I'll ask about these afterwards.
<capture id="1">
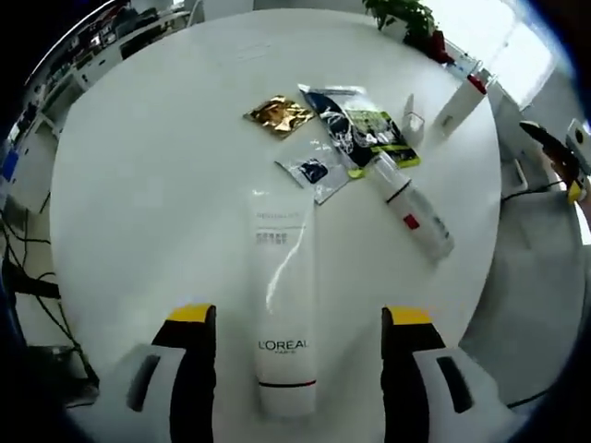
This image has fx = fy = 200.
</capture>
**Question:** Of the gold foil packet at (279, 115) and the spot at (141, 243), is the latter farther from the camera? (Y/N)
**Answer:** N

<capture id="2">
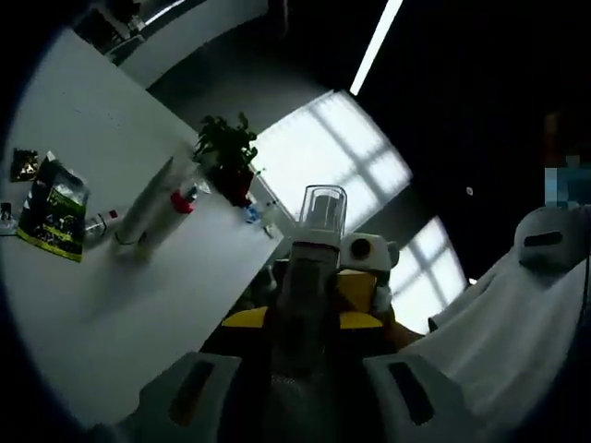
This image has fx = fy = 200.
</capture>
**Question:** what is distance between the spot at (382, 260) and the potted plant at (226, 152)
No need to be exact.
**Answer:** roughly 91 cm

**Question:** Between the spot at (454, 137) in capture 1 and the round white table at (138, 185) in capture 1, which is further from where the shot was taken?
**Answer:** the spot at (454, 137) in capture 1

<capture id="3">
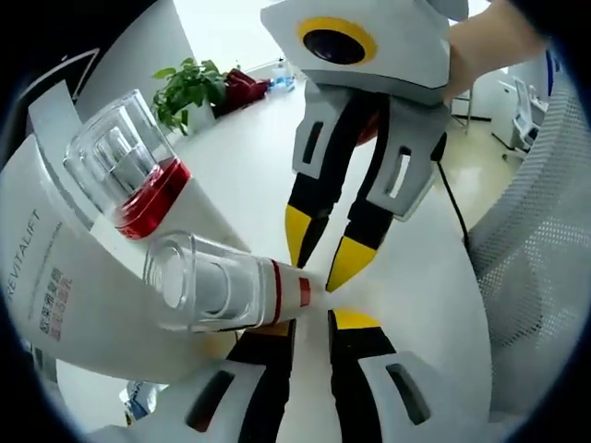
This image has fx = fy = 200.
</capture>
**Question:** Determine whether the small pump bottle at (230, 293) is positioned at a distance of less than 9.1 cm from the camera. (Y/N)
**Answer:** Y

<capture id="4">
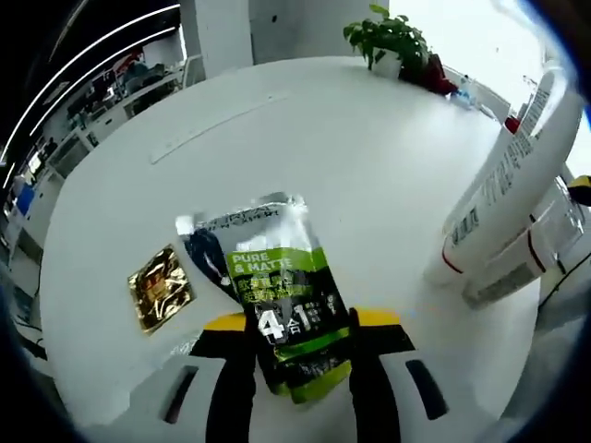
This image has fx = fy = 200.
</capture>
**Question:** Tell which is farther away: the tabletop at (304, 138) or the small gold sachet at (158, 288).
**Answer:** the tabletop

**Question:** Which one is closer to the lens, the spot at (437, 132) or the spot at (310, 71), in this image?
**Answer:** the spot at (437, 132)

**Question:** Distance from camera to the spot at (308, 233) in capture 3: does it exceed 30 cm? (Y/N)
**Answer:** N

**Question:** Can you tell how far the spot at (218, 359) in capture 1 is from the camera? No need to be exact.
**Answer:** roughly 12 cm

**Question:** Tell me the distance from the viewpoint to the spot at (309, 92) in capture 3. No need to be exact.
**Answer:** roughly 10 cm

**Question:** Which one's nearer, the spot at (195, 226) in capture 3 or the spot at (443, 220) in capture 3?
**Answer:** the spot at (195, 226) in capture 3

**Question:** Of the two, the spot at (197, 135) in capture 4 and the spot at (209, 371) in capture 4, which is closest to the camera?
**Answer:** the spot at (209, 371) in capture 4

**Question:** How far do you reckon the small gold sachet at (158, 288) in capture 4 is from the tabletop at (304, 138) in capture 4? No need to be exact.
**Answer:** roughly 24 cm

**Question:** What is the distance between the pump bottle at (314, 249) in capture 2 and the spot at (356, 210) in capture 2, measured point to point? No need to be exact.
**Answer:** roughly 255 cm

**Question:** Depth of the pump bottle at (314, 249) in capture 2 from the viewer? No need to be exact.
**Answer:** roughly 10 cm

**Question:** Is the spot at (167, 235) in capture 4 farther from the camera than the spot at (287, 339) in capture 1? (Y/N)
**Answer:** Y

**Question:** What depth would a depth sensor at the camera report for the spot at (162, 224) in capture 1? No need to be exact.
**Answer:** roughly 15 cm

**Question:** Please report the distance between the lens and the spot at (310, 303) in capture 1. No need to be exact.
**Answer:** roughly 15 cm

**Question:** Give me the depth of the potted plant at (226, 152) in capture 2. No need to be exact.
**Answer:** roughly 89 cm

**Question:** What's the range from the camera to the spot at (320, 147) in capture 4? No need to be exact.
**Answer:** roughly 23 cm

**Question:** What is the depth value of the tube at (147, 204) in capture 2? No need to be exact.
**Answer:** roughly 18 cm

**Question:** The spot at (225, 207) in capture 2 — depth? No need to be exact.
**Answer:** roughly 89 cm

